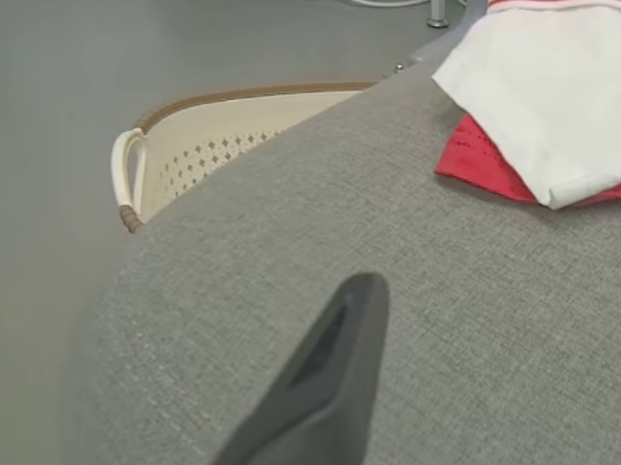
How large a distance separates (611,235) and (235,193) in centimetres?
14.0

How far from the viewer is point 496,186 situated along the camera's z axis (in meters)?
0.23

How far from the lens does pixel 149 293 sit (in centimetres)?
24.4

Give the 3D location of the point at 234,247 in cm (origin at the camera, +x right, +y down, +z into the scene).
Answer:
(-2.4, 0.5, 24.9)

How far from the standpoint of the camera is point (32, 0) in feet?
5.19

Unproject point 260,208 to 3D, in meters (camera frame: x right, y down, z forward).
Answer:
(-0.016, -0.008, 0.264)

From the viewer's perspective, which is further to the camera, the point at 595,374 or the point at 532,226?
the point at 532,226

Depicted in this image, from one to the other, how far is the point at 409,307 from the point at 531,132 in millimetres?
80

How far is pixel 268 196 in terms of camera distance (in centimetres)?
26.8

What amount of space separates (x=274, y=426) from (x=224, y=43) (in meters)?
1.33

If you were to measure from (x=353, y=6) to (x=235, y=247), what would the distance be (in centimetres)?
124.7

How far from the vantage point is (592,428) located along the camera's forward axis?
166 millimetres

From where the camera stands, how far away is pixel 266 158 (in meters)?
0.29

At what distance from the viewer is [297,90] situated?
80.9cm

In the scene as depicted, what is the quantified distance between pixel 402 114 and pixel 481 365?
143mm

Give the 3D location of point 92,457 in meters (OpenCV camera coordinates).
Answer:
(-0.061, 0.066, 0.226)

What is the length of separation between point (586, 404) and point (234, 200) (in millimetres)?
152

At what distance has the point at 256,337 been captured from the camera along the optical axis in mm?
217

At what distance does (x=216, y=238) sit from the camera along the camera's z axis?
10.11 inches
